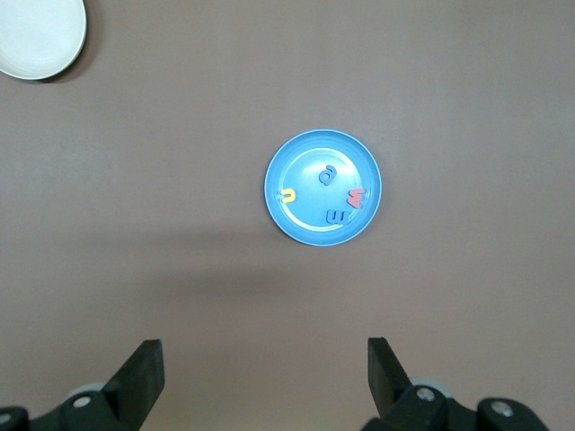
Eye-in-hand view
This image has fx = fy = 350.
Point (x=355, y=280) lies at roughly 24.6 inches from the camera.
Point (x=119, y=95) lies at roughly 23.8 inches from the camera.
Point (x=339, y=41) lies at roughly 23.0 inches from the camera.
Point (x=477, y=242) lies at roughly 24.1 inches from the camera.
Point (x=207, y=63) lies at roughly 23.4 inches from the camera.
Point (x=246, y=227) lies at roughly 24.5 inches from the camera.
